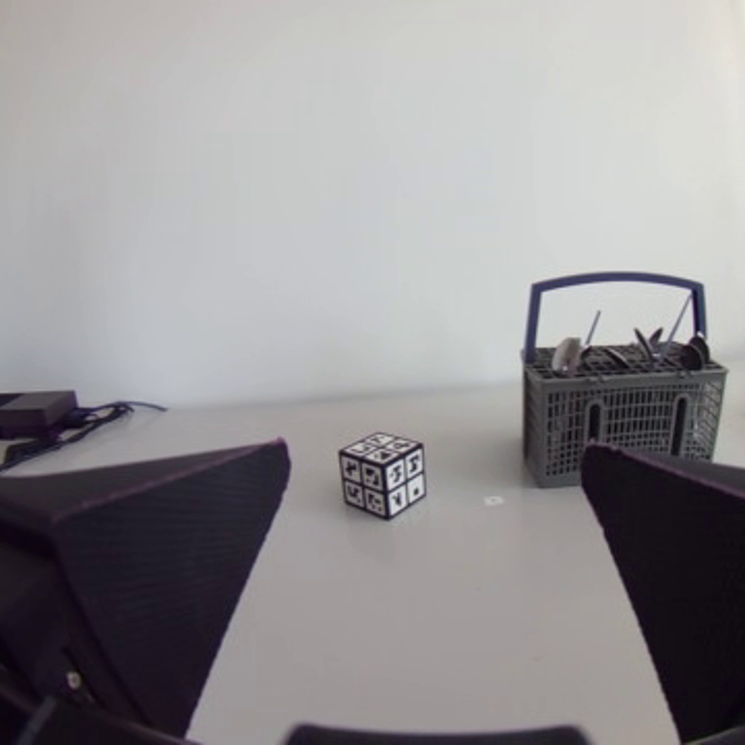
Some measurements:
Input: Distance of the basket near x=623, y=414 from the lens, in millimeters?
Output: 450 millimeters
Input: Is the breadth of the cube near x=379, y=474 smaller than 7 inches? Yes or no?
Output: Yes
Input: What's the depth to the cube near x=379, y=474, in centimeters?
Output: 41.6 centimeters
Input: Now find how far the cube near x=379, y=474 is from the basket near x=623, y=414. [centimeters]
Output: 25.1 centimeters
